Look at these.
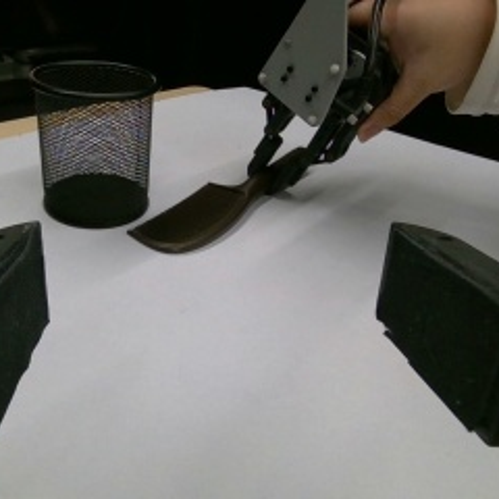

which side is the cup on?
left
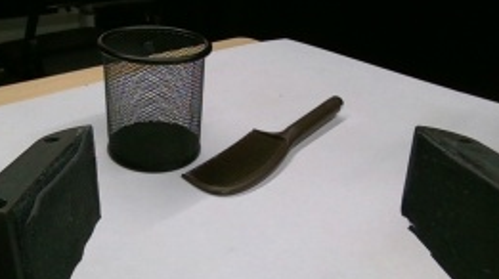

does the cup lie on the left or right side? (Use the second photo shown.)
left
